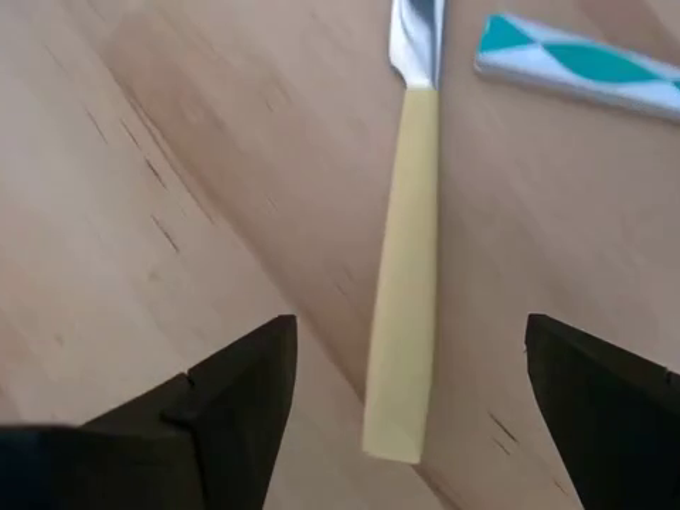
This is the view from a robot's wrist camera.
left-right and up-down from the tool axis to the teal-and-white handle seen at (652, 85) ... right 6.5 centimetres, then up 5.7 centimetres
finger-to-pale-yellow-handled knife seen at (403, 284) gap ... 3.6 centimetres
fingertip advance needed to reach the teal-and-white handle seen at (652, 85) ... 3.5 centimetres
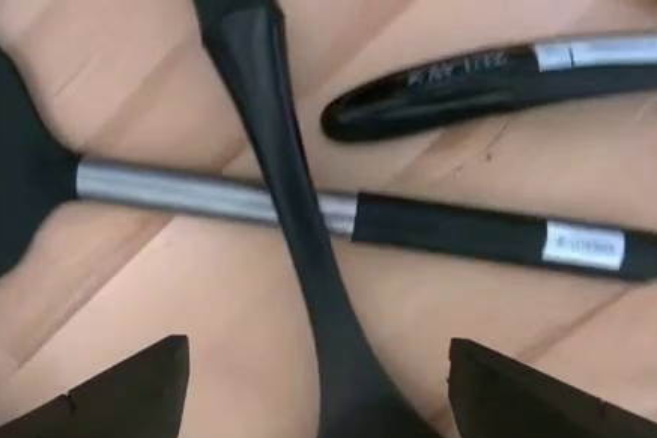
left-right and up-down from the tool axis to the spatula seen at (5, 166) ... left 11.6 centimetres, then up 2.9 centimetres
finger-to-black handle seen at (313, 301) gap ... 6.5 centimetres
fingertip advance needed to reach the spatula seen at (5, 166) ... 9.2 centimetres
